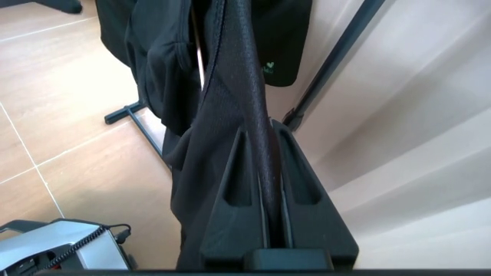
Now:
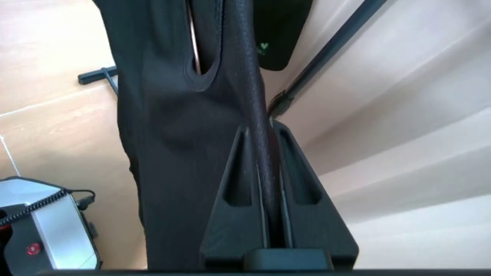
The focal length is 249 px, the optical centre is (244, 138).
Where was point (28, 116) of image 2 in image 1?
[66, 161]
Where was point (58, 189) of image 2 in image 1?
[97, 226]
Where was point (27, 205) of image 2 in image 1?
[72, 244]
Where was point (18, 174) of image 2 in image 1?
[62, 216]
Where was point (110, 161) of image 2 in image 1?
[140, 192]
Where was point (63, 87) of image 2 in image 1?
[92, 129]
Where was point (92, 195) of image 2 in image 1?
[128, 228]
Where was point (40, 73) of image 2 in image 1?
[72, 120]
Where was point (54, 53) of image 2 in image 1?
[81, 99]
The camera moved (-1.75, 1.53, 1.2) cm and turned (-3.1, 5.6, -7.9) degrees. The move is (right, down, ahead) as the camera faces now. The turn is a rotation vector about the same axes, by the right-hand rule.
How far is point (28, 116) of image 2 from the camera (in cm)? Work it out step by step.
In image 1: (66, 161)
Lens distortion: small
Without the rotation = (66, 161) rotated by (3.1, -5.6, 7.9) degrees = (26, 120)
Disparity in y = 120 - 116 = 4 px, too small to triangulate
Depth by eye: about 102.3 cm
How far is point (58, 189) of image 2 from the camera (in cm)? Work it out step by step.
In image 1: (97, 226)
Lens distortion: small
Without the rotation = (97, 226) rotated by (3.1, -5.6, 7.9) degrees = (54, 193)
Disparity in x = 54 - 58 = -4 px, too small to triangulate
Depth by eye: about 75.3 cm
